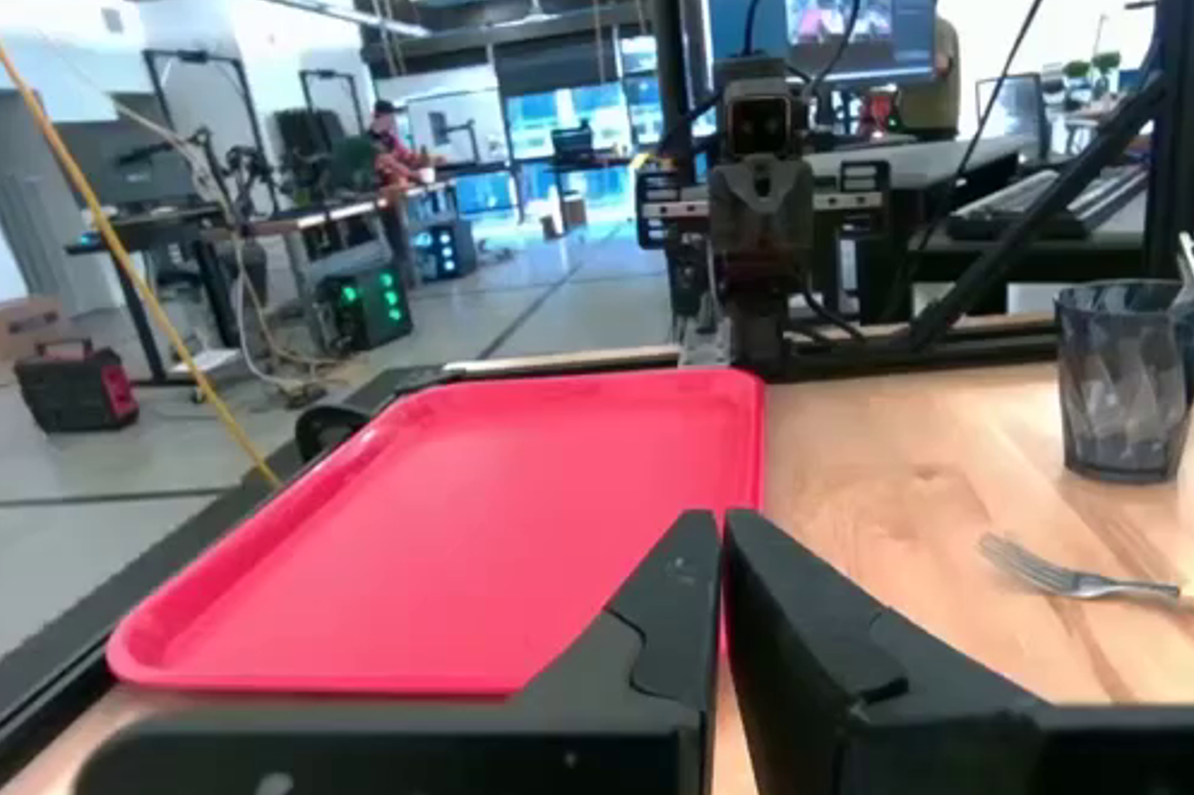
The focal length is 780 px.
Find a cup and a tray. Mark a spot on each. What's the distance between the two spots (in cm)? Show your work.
Cup: pixel (1137, 325), depth ≈ 45.1 cm
Tray: pixel (412, 580), depth ≈ 48.9 cm
Difference in the image plane ≈ 46.1 cm
Depth difference = 48.9 − 45.1 = 3.8 cm
Distance = √(difference in the image plane² + depth difference²) = √(46.1² + 3.8²) = 46.3 cm
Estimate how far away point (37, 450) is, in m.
3.842
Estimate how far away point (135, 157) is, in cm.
390.4
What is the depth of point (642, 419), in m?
0.711
